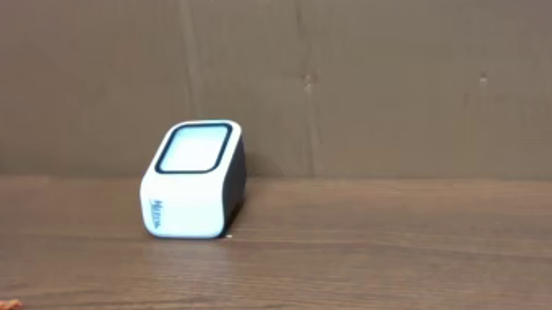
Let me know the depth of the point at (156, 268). 488 mm
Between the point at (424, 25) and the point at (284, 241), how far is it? 263 mm
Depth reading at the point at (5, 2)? 695 mm
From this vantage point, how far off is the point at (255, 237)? 523 mm
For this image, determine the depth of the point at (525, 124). 550 mm
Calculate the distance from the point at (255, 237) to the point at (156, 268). 100 mm
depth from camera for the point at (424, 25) 548 mm
